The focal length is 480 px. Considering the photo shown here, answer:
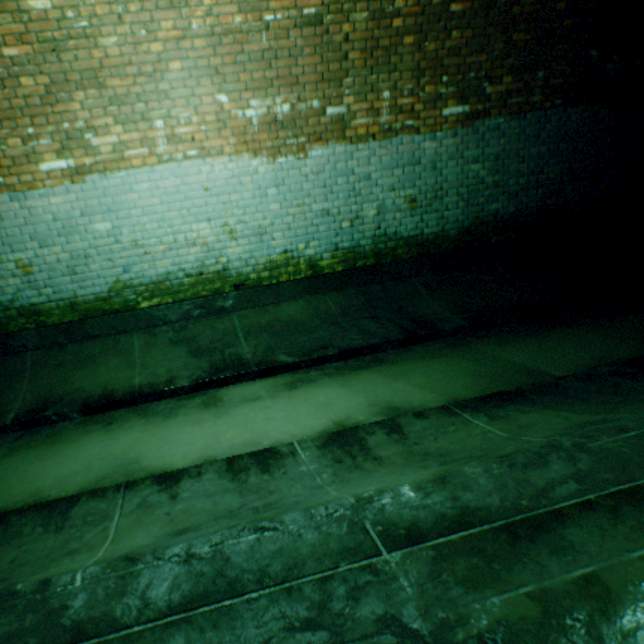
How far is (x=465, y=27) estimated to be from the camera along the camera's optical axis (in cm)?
627

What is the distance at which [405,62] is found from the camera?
6.21 meters

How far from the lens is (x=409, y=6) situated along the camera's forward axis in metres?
5.90

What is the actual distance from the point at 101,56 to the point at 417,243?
447cm

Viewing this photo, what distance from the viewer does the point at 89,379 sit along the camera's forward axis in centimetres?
514

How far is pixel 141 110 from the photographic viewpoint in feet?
17.7

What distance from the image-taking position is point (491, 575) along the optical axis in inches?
70.1

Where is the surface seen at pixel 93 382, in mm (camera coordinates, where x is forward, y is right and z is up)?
(5073, -2556, -683)

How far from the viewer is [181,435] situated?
4053 mm

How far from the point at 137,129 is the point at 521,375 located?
4.86 metres

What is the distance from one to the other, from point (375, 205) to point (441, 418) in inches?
148

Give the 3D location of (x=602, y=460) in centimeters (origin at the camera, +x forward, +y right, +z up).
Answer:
(241, 133, -67)

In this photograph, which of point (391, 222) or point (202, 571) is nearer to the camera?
point (202, 571)

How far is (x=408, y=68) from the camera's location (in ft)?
20.5

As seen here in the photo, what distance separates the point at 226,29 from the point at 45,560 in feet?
17.7

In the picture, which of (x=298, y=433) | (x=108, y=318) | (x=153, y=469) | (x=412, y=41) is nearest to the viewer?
(x=153, y=469)

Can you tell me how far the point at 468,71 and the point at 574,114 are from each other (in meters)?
1.79

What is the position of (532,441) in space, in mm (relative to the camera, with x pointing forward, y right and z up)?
(2911, 1214, -708)

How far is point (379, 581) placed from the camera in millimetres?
1785

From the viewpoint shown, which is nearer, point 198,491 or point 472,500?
point 472,500

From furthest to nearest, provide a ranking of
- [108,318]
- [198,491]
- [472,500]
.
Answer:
[108,318]
[198,491]
[472,500]

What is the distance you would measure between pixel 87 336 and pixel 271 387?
2.61m

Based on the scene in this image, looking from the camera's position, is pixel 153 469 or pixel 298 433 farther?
pixel 298 433
